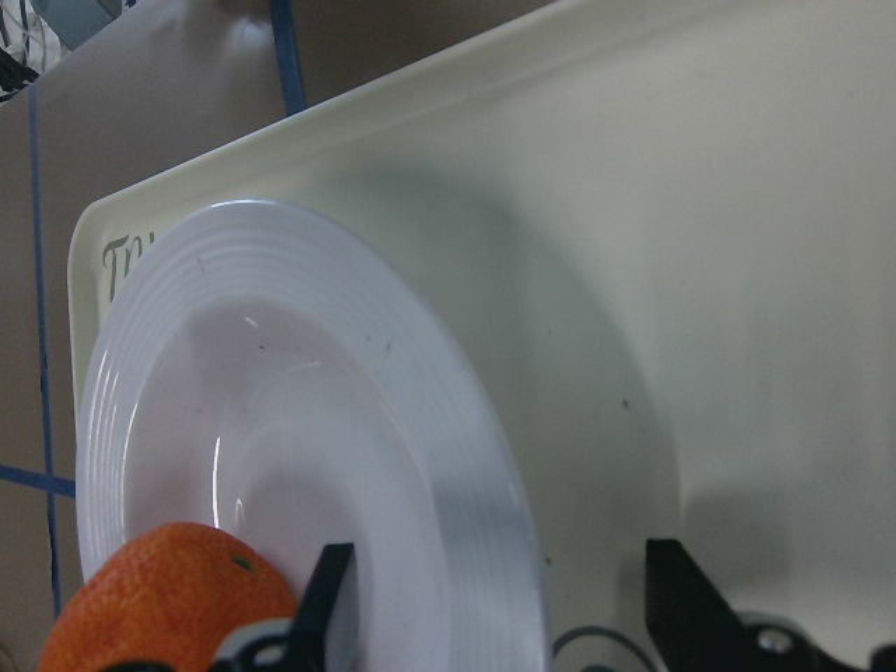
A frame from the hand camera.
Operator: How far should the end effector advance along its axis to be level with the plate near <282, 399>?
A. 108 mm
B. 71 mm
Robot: B
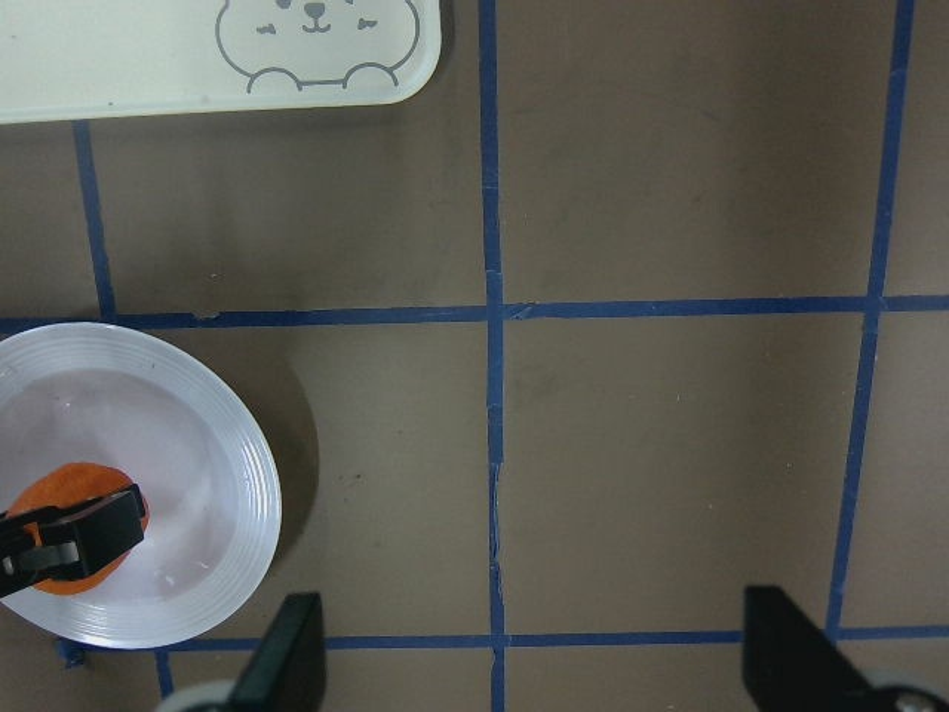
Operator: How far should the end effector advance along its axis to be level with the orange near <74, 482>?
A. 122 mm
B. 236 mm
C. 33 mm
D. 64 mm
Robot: B
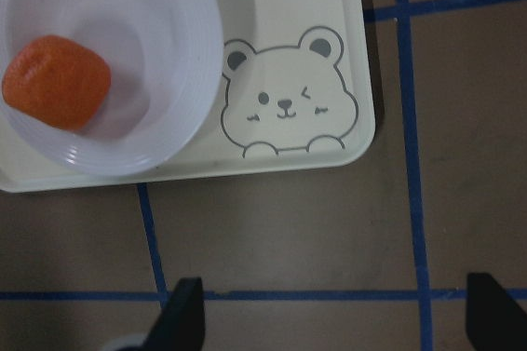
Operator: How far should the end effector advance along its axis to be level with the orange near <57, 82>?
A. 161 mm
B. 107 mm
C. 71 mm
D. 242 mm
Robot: A
